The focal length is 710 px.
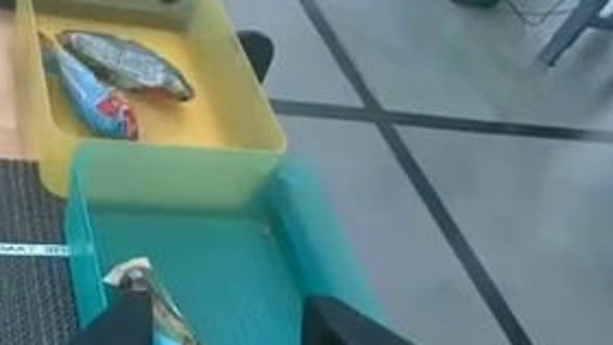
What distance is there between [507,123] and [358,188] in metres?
0.932

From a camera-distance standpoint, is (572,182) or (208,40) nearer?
(208,40)

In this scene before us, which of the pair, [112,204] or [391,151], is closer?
[112,204]

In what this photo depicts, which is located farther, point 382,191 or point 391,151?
point 391,151

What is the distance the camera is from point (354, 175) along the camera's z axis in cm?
212.8

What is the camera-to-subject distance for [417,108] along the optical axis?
2.590 meters

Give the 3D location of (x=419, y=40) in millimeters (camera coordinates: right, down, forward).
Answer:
(433, -525, 3009)

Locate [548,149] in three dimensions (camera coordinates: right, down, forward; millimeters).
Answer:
(856, -76, 2792)

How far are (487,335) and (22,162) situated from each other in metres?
1.587

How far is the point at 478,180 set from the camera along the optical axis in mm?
2412

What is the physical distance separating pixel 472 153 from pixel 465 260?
0.555m

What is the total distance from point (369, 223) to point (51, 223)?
155.9cm

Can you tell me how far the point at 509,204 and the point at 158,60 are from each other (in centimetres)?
193.7

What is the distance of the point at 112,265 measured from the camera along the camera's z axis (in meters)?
0.474

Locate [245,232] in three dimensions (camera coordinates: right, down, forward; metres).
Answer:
(-0.050, 0.048, 0.556)

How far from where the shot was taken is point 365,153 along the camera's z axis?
2238 mm

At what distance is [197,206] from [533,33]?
3304 mm

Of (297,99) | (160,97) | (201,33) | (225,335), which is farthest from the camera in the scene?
(297,99)

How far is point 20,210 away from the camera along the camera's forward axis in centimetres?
47.5

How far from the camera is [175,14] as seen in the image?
709 millimetres

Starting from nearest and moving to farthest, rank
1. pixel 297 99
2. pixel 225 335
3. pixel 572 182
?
pixel 225 335 → pixel 297 99 → pixel 572 182

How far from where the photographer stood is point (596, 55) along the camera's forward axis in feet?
12.170

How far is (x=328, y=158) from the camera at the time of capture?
6.990 ft
